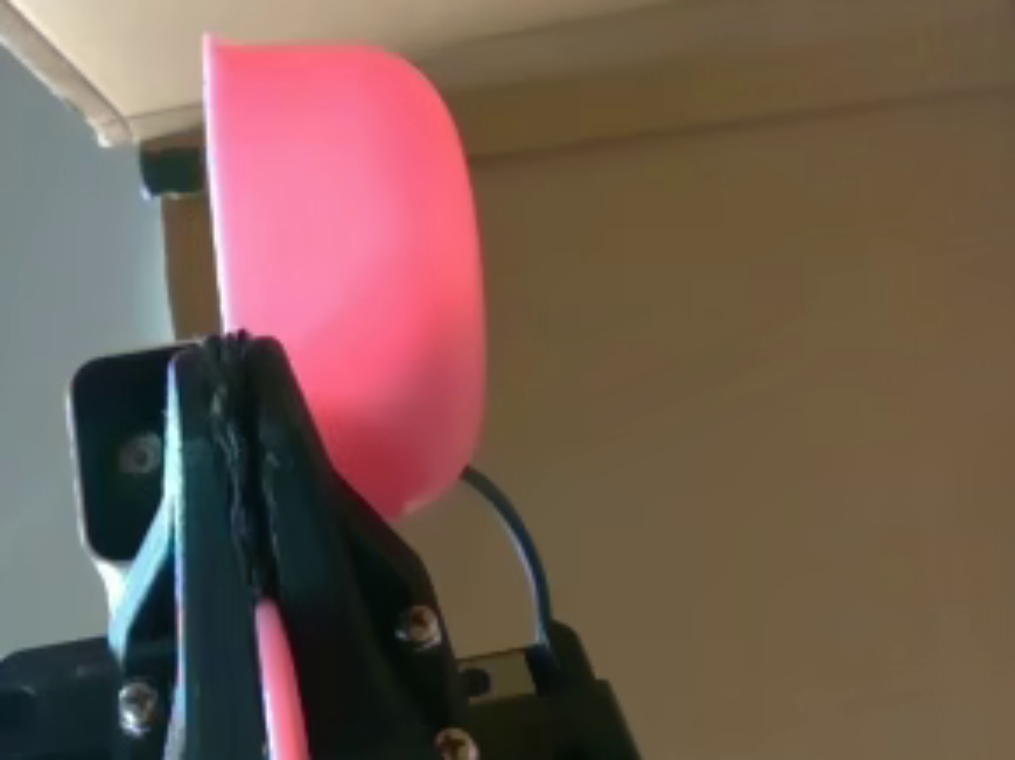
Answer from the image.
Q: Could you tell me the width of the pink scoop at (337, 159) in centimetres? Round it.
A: About 3 cm across.
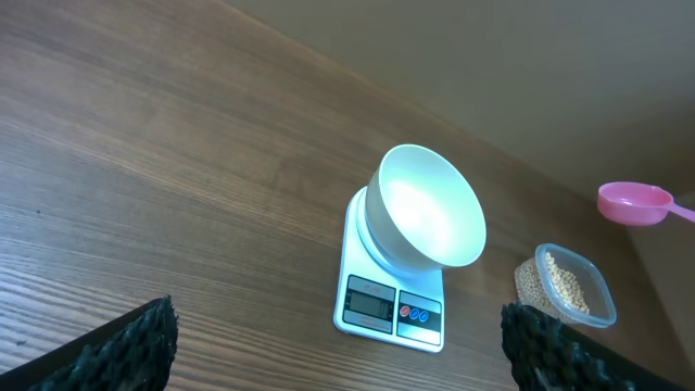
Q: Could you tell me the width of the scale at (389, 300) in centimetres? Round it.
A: About 16 cm across.
